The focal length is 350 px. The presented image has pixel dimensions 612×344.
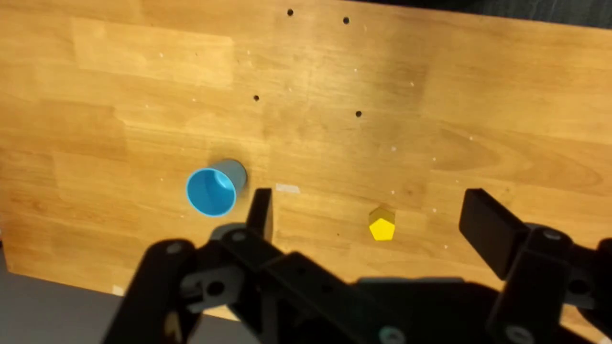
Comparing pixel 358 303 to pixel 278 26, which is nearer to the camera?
pixel 358 303

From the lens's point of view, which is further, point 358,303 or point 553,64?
point 553,64

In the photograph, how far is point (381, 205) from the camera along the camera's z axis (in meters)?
0.57

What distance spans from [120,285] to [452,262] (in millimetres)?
647

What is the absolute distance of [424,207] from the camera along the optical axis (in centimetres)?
55.2

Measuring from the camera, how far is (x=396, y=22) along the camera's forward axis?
0.46 meters

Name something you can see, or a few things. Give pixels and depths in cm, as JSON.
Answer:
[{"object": "cup", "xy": [210, 192], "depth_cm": 57.5}]

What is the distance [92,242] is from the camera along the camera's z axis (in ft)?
2.29

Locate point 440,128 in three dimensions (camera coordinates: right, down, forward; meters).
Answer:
(0.190, -0.065, 0.503)

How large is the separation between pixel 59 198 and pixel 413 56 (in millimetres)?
683

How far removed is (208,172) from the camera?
56.0 centimetres

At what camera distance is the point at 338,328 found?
7.2 cm

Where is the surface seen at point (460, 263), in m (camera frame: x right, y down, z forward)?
(0.250, 0.148, 0.573)

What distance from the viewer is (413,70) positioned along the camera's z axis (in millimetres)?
479

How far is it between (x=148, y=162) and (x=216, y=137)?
139 millimetres

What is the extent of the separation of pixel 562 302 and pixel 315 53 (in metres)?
0.47

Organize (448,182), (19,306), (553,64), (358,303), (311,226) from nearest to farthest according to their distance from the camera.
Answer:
(358,303) < (553,64) < (448,182) < (311,226) < (19,306)

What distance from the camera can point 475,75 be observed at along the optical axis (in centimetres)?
46.4
